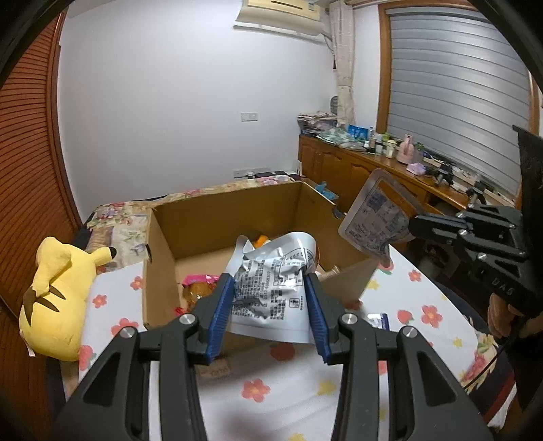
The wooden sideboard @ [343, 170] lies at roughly 1.72 metres from the camera.
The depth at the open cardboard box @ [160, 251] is 0.30 metres.
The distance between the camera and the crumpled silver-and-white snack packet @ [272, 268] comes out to 0.11 metres.
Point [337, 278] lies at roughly 0.22 metres from the camera.
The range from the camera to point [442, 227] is 0.12 metres.
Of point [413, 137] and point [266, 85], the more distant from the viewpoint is point [266, 85].
